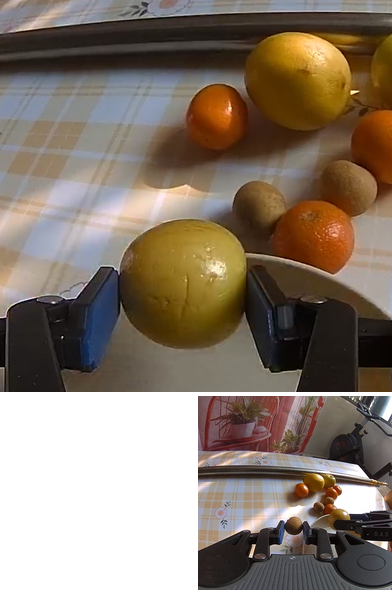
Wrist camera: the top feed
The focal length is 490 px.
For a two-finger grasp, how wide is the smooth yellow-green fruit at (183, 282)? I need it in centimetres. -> 3.5
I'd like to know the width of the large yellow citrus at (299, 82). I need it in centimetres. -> 5.9
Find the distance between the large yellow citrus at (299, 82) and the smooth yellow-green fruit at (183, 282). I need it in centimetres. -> 14.8
